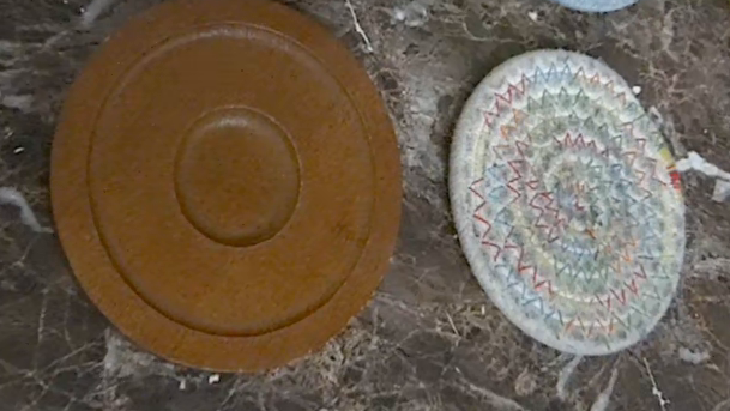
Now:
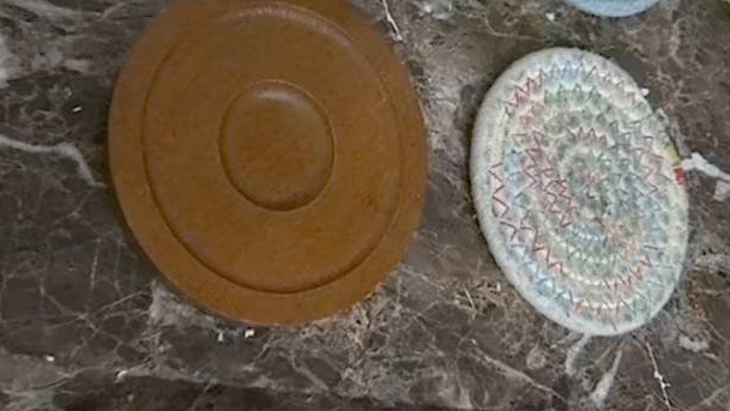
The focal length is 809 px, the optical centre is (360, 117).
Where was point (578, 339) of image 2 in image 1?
[569, 360]
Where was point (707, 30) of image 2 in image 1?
[703, 19]
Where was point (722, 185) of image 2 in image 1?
[721, 184]
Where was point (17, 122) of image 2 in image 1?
out of view
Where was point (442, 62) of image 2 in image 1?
[417, 73]
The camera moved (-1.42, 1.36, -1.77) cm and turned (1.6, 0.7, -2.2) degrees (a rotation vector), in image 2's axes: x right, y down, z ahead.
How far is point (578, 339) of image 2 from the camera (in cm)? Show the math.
Same point in image 1: (569, 360)
Lens distortion: small, but non-square pixels can throw off triangulation
Depth by eye ≈ 30.7 cm
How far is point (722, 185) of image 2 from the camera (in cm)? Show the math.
Same point in image 1: (721, 184)
Lens distortion: small
Without the rotation = (721, 184) rotated by (-1.6, -0.7, 2.2) degrees = (707, 220)
Parallax in y = 220 - 185 = 35 px
Pixels from centre = 220 - 117 = 103 px
Depth = (focal length · move down - pixels from centre · move ahead) / parallax = (809 · 1.36 - 103 · (-1.77)) / 35 = (1100.24 - (-182.31)) / 35 = 1282.55 / 35 = 36.6 cm
